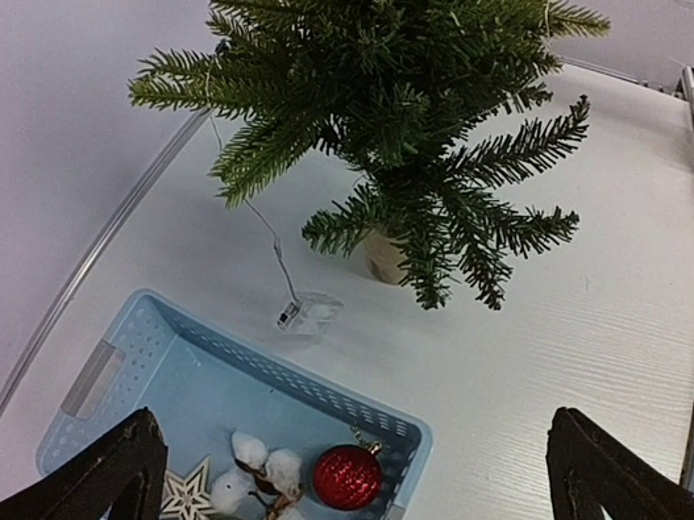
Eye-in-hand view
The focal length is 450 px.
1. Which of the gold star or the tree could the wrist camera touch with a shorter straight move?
the tree
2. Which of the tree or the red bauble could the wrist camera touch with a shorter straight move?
the tree
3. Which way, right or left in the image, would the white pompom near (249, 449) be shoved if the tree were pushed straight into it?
left
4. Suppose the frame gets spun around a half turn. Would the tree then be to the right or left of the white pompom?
left
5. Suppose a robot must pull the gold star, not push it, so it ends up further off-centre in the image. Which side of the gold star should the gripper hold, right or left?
left
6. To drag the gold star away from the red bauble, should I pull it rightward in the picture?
no
